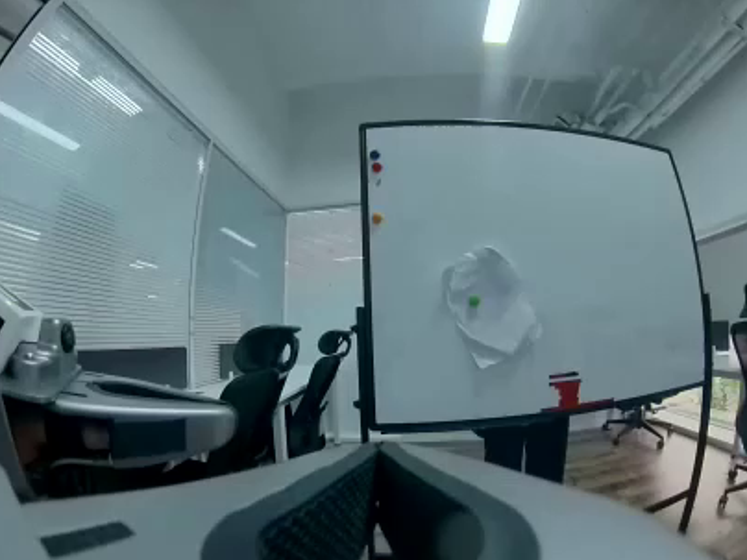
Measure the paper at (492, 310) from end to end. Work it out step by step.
Physical size ~ 29.4 cm
Opposite edges: (464, 254), (514, 353)
Size in the image = sqrt((514 - 464)**2 + (353 - 254)**2) = 111 px
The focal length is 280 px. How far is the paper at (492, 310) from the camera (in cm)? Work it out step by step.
Distance from the camera = focal length * physical size / size in the image = 280 * 29.4 / 111 = 74.2 cm
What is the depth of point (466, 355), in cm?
69.7
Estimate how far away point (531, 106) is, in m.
2.287
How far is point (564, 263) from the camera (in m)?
0.696
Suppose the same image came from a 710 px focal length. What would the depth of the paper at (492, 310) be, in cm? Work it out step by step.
Distance from the camera = focal length * physical size / size in the image = 710 * 29.4 / 111 = 188.1 cm
